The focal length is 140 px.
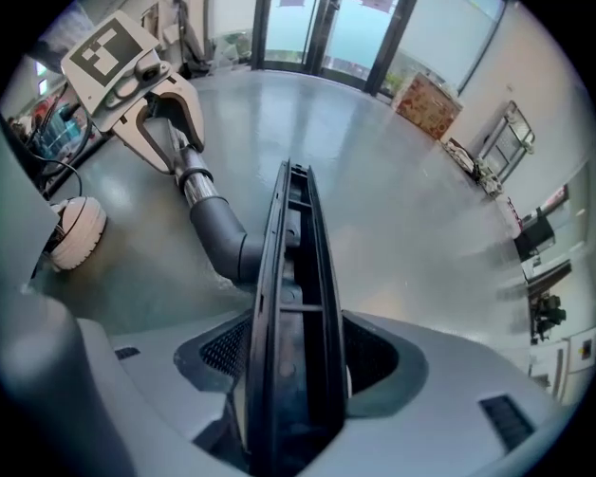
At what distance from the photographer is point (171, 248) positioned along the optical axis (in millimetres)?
129

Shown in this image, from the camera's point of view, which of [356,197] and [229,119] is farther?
[229,119]

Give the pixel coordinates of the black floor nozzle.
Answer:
(275, 281)

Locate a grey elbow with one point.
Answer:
[219, 232]

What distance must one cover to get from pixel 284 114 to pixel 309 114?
8.7cm

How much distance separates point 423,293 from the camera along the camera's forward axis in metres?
0.150

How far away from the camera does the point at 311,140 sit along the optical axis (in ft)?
0.893

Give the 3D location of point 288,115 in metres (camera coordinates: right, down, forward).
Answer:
(-0.027, -0.351, 0.335)

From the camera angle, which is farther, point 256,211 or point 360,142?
point 360,142

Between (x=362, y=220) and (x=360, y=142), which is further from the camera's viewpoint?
(x=360, y=142)

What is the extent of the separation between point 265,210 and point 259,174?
70 mm

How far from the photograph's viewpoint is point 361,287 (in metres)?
0.142

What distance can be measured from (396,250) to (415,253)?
1.57 inches

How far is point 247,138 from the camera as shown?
244mm

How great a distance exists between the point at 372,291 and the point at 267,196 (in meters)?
0.170

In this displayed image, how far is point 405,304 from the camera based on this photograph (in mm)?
139

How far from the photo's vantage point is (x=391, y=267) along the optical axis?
16.0 cm

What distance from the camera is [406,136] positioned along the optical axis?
51.5cm

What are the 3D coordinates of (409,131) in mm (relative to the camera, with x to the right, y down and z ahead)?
(647, -628, 599)
